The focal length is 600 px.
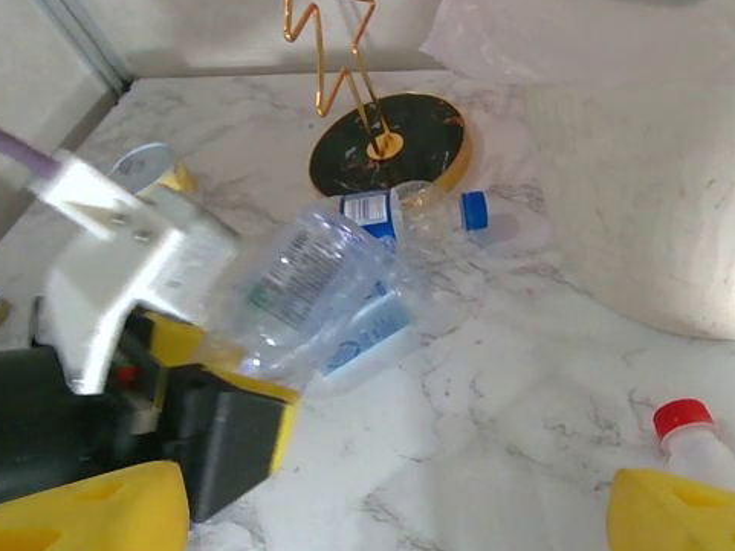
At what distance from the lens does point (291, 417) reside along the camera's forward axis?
0.26 meters

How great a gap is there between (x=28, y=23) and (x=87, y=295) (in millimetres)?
737

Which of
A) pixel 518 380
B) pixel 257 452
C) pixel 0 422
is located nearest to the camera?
pixel 0 422

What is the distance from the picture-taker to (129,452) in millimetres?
210

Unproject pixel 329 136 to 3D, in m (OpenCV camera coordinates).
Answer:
(-0.037, -0.137, 0.593)

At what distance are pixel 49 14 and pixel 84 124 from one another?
0.15m

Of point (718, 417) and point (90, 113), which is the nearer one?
point (718, 417)

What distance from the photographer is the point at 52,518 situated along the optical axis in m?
0.07

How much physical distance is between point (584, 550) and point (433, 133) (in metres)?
0.36

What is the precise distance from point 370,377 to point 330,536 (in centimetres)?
11.0

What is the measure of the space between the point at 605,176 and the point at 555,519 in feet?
0.65

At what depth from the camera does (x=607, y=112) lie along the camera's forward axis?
258 millimetres

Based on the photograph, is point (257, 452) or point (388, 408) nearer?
point (257, 452)

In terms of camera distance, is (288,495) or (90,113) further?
(90,113)

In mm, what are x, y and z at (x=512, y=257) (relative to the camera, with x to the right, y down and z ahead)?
(113, -14, 462)

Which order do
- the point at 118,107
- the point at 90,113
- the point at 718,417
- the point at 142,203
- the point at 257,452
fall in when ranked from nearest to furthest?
the point at 142,203 → the point at 257,452 → the point at 718,417 → the point at 118,107 → the point at 90,113

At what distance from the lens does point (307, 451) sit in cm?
42.0

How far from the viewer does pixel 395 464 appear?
394 mm

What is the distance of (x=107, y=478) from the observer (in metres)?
0.09

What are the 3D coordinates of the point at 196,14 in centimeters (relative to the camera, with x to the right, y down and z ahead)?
(-20.9, -31.9, 73.5)

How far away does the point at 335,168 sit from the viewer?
56.1 centimetres

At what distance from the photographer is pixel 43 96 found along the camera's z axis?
2.659 feet

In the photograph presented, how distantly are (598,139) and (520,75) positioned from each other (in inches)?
1.89
